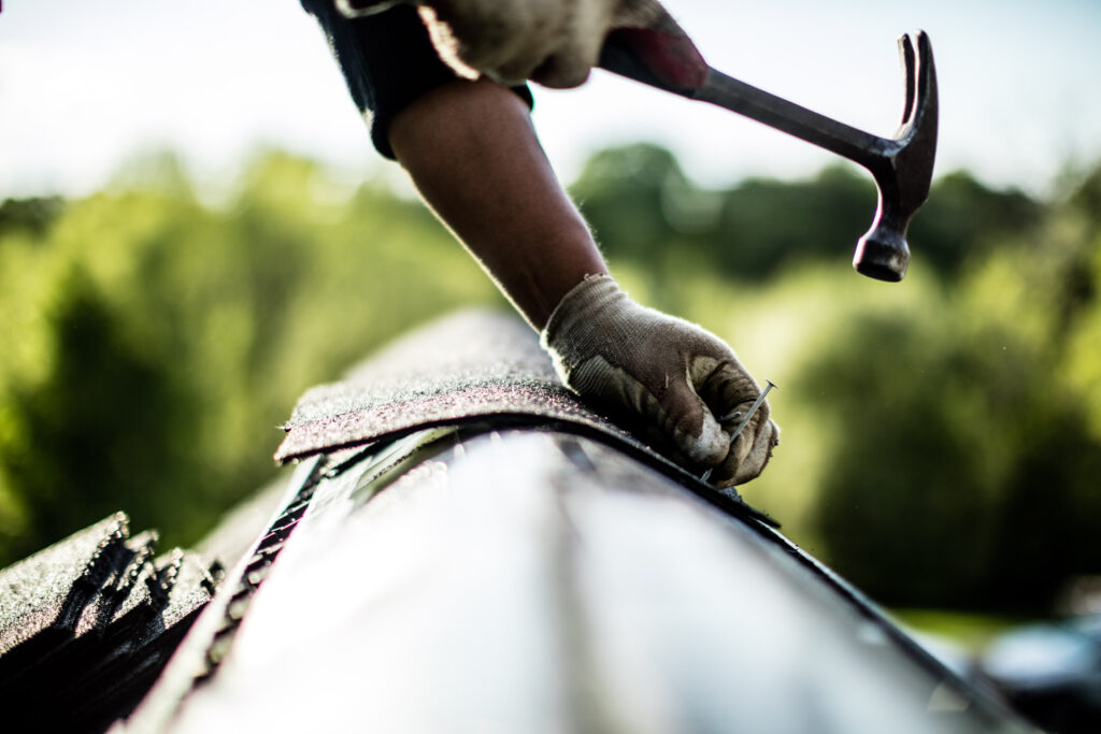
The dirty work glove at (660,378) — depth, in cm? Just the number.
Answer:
60.6
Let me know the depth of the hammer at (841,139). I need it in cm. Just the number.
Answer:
69.3
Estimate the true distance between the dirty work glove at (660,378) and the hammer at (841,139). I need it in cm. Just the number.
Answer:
20.9
